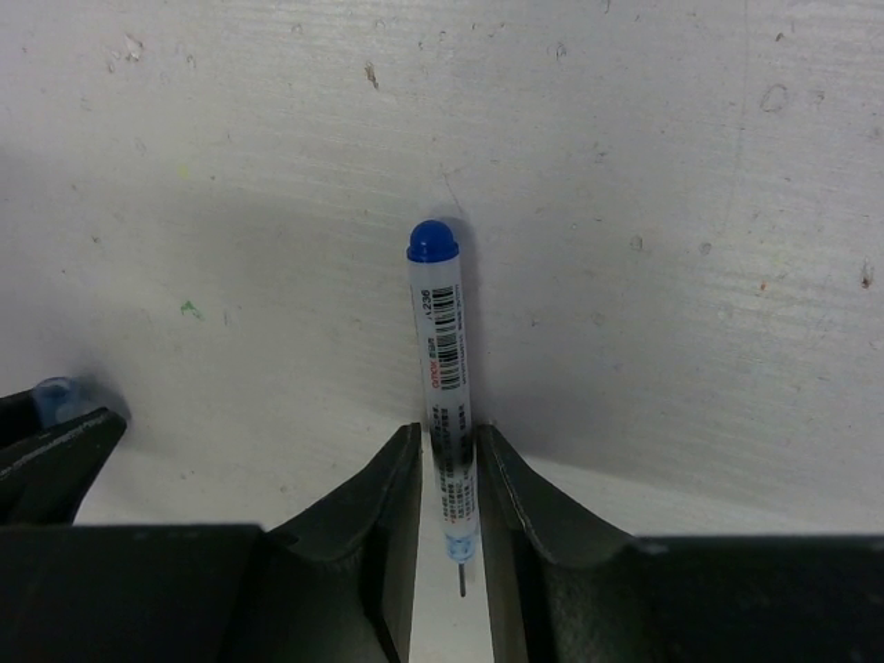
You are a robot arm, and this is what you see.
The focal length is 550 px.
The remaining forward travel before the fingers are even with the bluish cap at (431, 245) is 8mm.
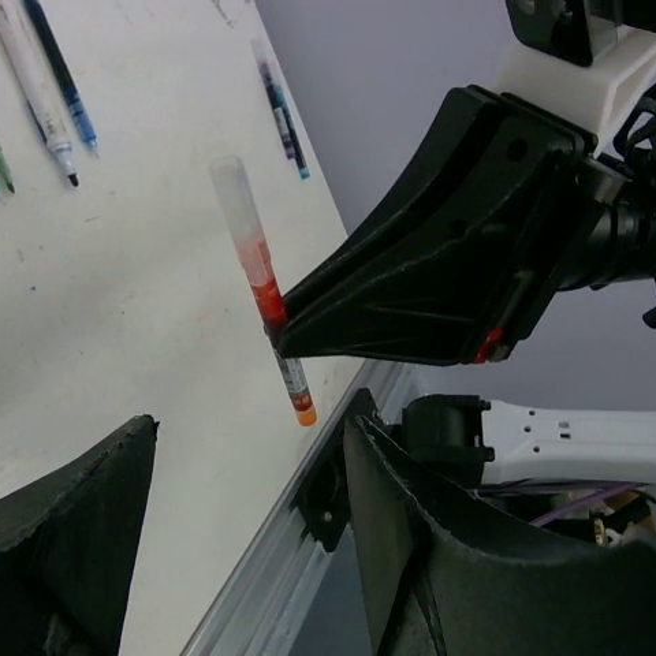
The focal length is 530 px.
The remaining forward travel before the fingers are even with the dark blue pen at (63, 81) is 285mm.
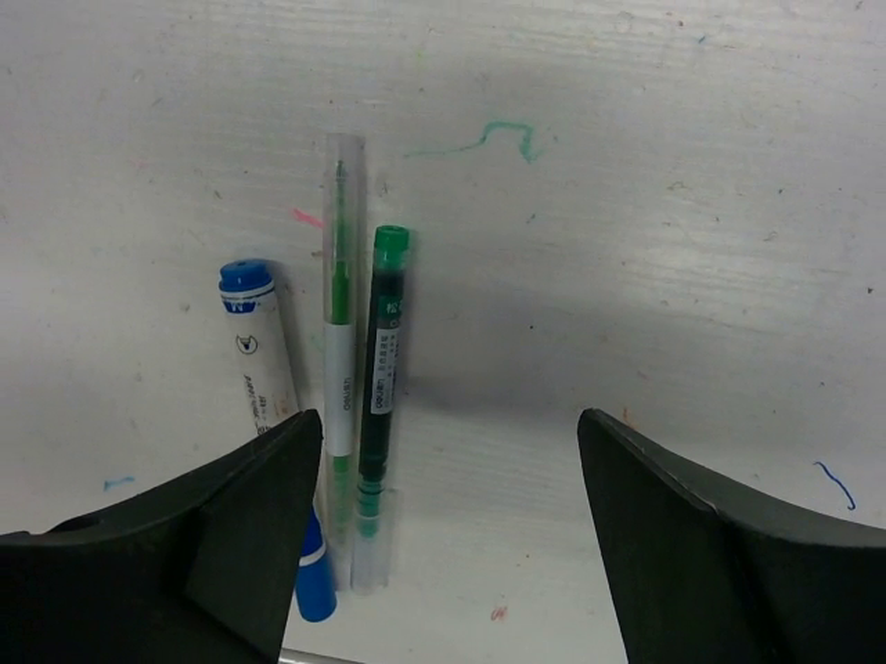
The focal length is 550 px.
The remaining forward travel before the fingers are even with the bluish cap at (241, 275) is 31mm.
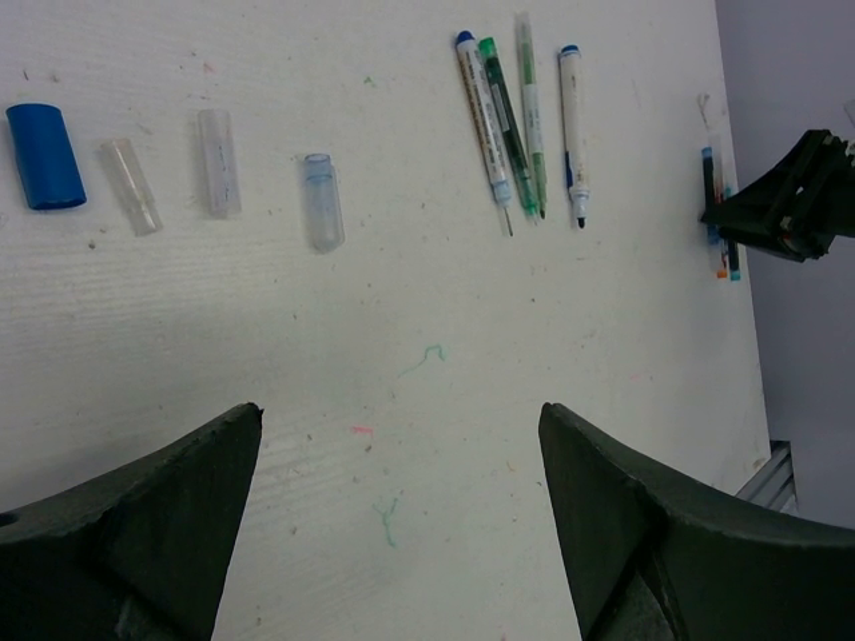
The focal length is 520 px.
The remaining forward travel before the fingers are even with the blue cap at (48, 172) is 66mm.
